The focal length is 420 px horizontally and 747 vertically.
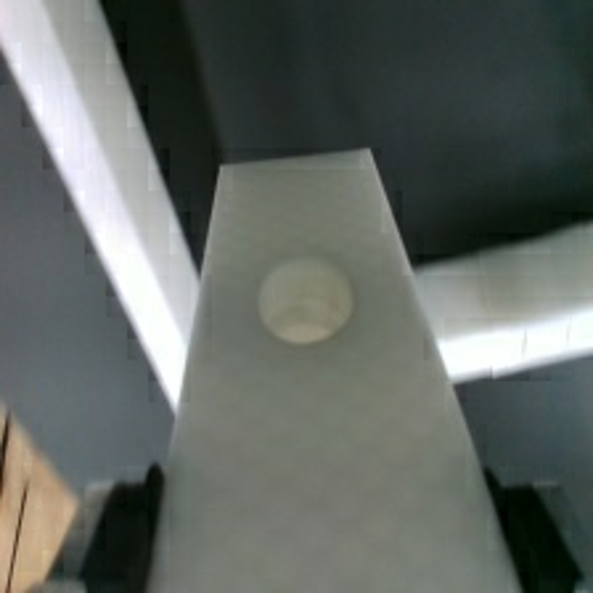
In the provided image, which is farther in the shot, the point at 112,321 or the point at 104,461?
the point at 104,461

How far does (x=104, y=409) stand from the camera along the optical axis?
11.48 inches

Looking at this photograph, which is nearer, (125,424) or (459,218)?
(459,218)

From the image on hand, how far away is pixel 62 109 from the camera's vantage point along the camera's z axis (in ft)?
0.510

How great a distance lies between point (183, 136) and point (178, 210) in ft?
0.088

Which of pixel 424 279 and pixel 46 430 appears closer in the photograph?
pixel 424 279

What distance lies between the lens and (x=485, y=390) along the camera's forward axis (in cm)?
27.2

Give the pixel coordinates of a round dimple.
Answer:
(303, 300)

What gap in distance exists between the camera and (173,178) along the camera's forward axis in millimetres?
206

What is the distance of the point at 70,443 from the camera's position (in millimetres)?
311

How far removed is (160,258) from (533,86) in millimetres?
174

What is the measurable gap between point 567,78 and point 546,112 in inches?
0.43

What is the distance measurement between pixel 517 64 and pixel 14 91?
22.1 cm

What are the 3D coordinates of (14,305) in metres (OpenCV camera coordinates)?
(-0.170, 0.005, 0.249)

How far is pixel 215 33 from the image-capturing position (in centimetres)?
17.5

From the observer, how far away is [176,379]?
223 mm

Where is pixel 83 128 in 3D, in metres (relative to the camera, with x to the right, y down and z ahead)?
(-0.083, -0.035, 0.160)

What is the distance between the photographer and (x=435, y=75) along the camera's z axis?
0.592 ft
